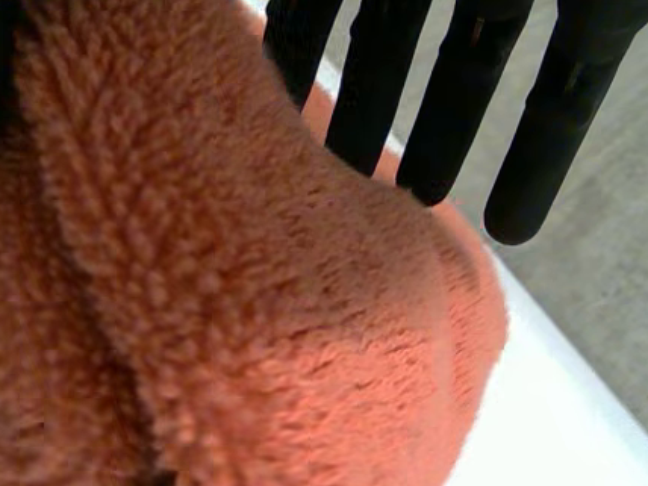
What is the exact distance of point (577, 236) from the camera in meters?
0.61

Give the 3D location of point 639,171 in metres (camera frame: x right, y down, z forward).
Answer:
(0.304, -0.068, 0.586)

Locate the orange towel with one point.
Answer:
(220, 370)

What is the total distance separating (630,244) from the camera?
585 millimetres

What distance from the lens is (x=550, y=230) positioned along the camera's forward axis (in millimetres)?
626

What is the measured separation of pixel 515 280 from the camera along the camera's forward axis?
0.63m

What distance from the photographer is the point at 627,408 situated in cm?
56.8

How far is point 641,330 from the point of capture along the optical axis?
572mm

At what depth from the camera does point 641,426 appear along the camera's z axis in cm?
55.8

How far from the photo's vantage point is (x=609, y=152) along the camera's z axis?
60.1 centimetres
